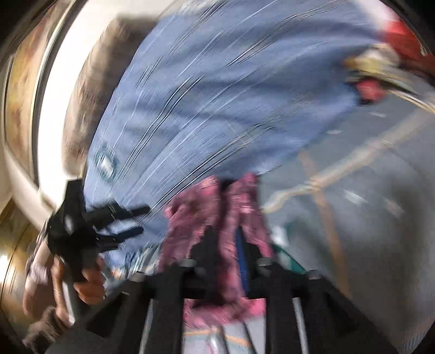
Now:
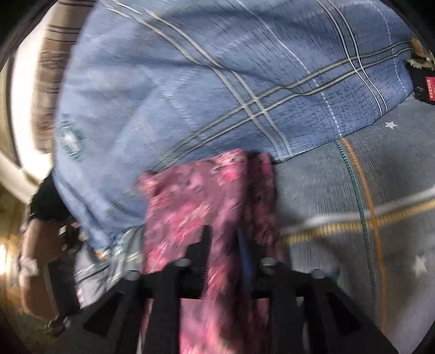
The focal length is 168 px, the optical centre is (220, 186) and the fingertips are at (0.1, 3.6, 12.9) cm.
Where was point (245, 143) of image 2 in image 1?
[240, 163]
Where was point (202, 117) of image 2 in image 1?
[212, 148]
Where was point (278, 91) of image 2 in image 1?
[258, 127]
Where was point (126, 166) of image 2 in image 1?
[154, 187]
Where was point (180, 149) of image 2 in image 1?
[197, 171]
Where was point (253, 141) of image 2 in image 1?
[245, 161]
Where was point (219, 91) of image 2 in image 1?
[222, 131]
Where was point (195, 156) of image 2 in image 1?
[207, 176]
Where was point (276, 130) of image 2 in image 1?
[258, 152]
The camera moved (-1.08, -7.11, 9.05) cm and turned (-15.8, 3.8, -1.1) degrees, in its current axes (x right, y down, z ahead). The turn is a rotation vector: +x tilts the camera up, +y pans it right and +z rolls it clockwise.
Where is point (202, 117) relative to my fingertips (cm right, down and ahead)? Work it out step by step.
Match in image 1: (212, 148)
Lens distortion: too large to triangulate
Estimated depth ~ 18.8 cm
Right of the camera ~ -2.1 cm
Down from the camera ~ -8.1 cm
From the fingertips = (right, down, depth) - fingertips = (-2.1, -8.1, 18.8) - (0.1, 3.6, 12.9) = (-2.2, -11.7, 5.9) cm
Would the fingertips close on that exact spot? no
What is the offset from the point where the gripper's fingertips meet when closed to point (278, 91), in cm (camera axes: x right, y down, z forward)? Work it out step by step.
Match in image 1: (258, 127)
Lens distortion: too large to triangulate
Estimated depth ~ 14.2 cm
Right of the camera ~ 5.9 cm
Down from the camera ~ -9.5 cm
From the fingertips = (right, down, depth) - fingertips = (5.9, -9.5, 14.2) - (0.1, 3.6, 12.9) = (5.8, -13.1, 1.3) cm
Would the fingertips close on that exact spot? no
